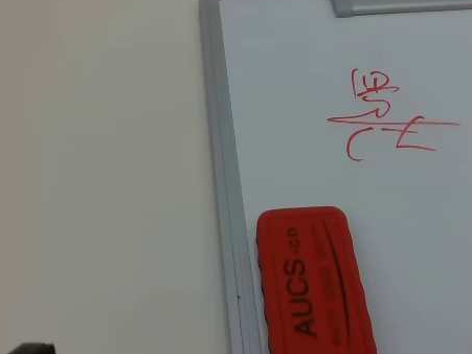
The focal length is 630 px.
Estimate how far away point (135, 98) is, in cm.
50.1
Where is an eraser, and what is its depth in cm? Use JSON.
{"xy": [313, 297], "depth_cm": 37.1}
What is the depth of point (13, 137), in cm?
47.2
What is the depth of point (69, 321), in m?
0.38
